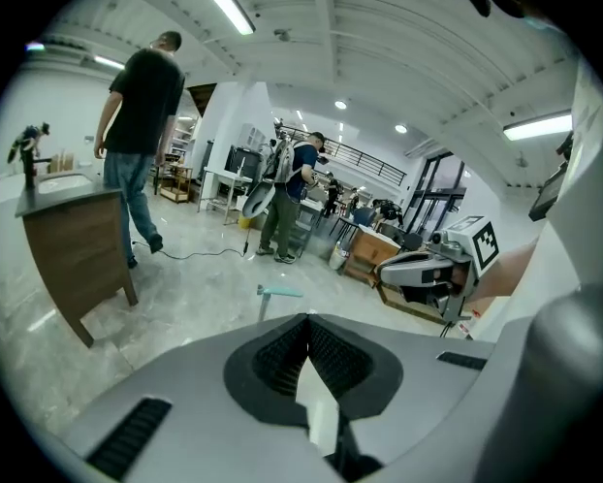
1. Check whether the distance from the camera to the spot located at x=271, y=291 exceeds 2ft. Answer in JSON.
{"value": false}
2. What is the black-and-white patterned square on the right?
A fiducial marker
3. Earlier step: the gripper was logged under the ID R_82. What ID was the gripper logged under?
R_82
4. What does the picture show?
A fisheye view from a gripper shows a bright workshop-like room with people, desks and another hand-held device with a square marker.
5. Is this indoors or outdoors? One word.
Indoors
